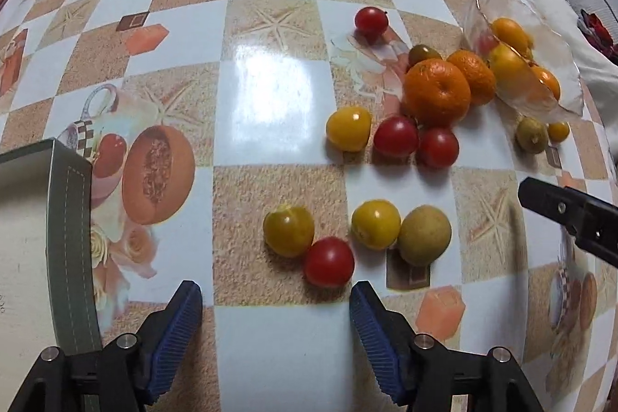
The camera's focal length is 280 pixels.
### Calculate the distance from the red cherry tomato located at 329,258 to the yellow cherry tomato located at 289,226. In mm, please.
Around 20 mm, point to point.

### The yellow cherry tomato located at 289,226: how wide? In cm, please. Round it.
I'd say 2 cm.

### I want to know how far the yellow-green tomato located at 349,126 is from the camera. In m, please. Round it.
0.12 m or so.

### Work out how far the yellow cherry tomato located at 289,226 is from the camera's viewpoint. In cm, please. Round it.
I'd say 11 cm.

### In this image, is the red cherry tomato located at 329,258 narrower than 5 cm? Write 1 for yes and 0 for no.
1

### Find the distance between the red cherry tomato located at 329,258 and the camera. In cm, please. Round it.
Roughly 11 cm from the viewpoint.

